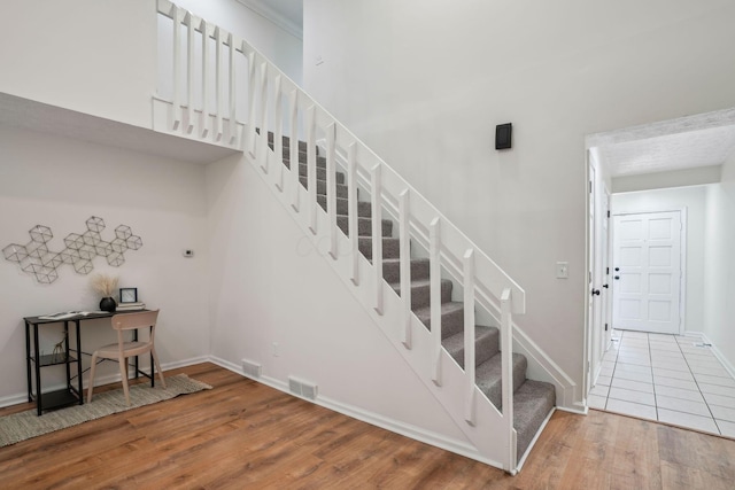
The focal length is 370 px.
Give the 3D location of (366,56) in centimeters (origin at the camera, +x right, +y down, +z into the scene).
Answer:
(-1, -213, 419)

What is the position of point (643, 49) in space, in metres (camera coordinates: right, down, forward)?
(1.88, -1.33, 2.53)

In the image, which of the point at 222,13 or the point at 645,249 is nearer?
the point at 222,13

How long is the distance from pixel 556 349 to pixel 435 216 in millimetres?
1592

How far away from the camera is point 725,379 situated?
3.72m

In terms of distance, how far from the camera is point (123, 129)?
10.3 ft

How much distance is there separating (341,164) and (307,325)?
2.01m

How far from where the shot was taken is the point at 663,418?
2.76 meters

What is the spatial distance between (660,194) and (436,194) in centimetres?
468

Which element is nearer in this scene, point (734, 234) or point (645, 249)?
point (734, 234)

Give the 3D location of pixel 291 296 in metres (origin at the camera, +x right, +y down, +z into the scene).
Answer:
(-0.68, 0.46, 3.29)

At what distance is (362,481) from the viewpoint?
202cm

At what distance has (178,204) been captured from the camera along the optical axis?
4207mm

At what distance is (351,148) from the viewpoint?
2725 mm

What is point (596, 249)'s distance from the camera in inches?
144

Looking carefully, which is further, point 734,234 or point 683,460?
point 734,234

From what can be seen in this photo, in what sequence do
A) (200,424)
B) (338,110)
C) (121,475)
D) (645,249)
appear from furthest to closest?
1. (645,249)
2. (338,110)
3. (200,424)
4. (121,475)

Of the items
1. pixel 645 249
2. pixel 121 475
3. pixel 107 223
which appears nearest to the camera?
pixel 121 475

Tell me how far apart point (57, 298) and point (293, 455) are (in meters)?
2.70

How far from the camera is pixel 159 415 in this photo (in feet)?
9.44

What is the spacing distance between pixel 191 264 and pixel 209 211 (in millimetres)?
649

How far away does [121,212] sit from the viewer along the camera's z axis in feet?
12.4

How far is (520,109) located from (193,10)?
440cm
